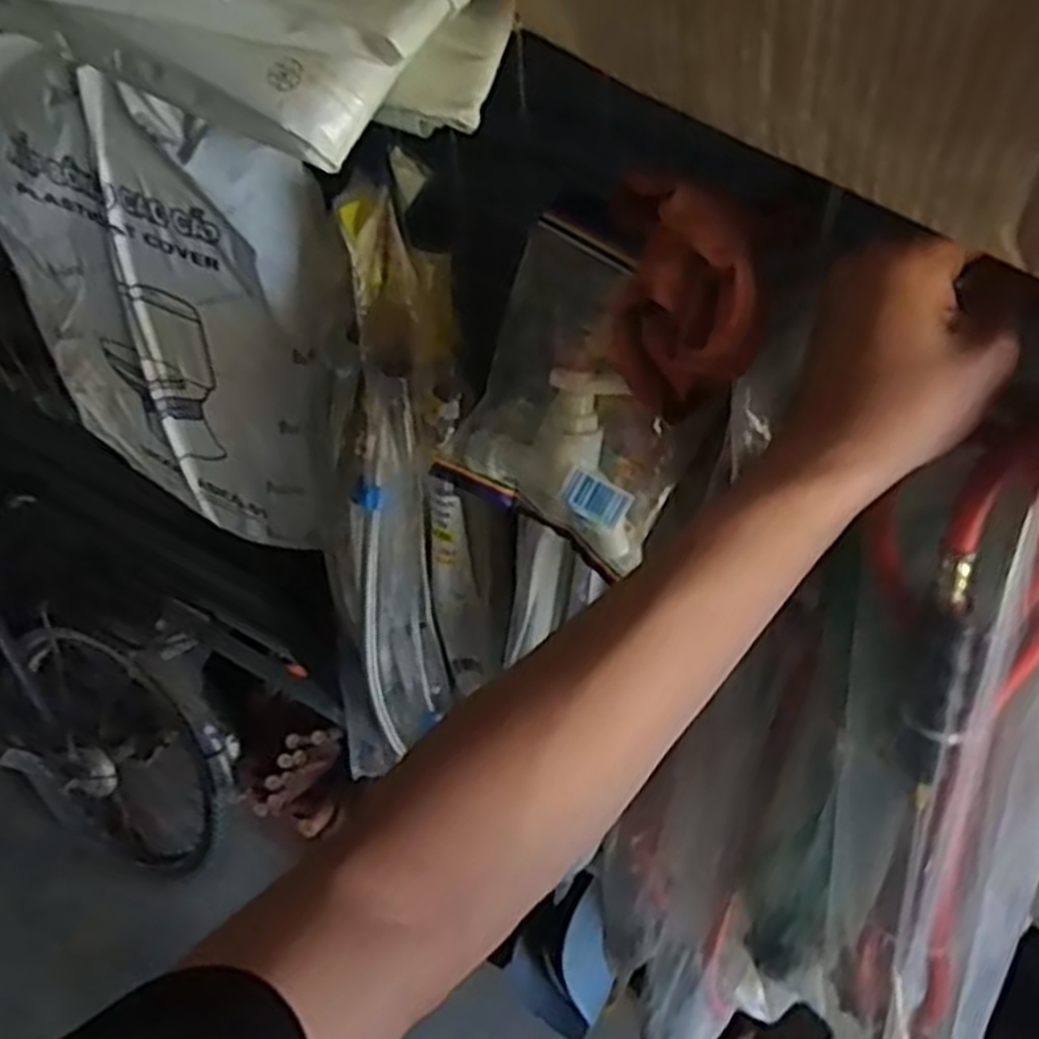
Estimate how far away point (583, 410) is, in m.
0.494
